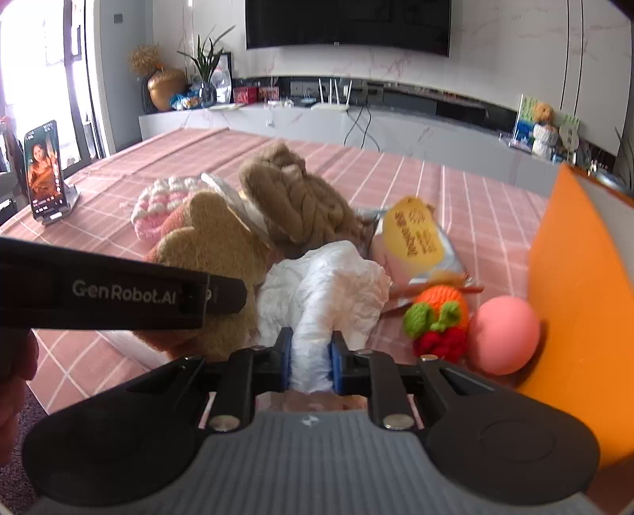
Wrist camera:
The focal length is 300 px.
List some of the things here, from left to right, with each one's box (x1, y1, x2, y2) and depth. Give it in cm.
- pink white knitted item: [131, 177, 209, 245], 28.2 cm
- snack package: [169, 91, 201, 111], 172.1 cm
- crocheted toy: [240, 142, 363, 258], 20.9 cm
- black television: [245, 0, 451, 56], 104.3 cm
- white router: [311, 78, 352, 112], 147.0 cm
- snack package: [370, 196, 483, 311], 22.8 cm
- crocheted toy: [403, 285, 468, 362], 16.5 cm
- pink ball: [468, 296, 540, 375], 14.8 cm
- brown plush toy: [533, 102, 554, 125], 102.2 cm

